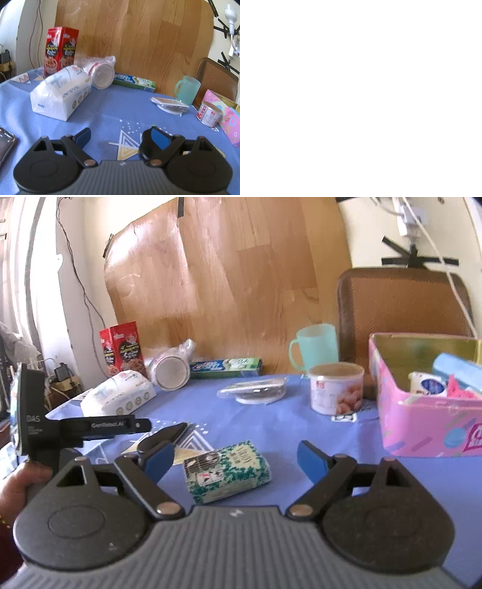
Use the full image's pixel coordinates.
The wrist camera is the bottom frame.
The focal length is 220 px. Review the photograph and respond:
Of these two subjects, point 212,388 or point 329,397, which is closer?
point 329,397

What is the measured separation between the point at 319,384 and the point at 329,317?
0.866ft

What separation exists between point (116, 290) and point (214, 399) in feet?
1.940

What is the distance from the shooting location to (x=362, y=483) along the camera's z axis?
0.250ft

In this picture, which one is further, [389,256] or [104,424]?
[389,256]

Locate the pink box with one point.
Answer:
(422, 425)

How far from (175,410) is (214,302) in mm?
321

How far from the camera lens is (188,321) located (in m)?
0.624

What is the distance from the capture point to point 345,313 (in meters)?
0.434

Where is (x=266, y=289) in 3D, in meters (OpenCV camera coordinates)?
(0.074, -0.252, 0.501)

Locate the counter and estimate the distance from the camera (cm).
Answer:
[271, 420], 31.9 cm

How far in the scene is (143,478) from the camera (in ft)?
0.231

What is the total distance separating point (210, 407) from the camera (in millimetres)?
399

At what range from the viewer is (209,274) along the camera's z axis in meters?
0.536

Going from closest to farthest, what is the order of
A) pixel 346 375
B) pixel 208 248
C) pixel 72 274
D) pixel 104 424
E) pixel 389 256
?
1. pixel 104 424
2. pixel 346 375
3. pixel 389 256
4. pixel 208 248
5. pixel 72 274

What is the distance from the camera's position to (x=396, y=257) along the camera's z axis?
34.4 centimetres

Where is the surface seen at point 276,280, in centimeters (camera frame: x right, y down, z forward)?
(9.5, -26.7, 48.2)

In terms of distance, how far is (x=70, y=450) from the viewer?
18.9 centimetres

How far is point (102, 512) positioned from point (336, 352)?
45.8cm
